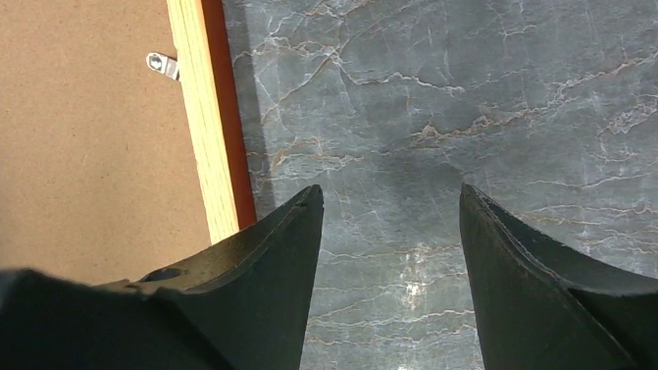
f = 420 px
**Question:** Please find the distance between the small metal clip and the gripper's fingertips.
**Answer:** about 4.6 in

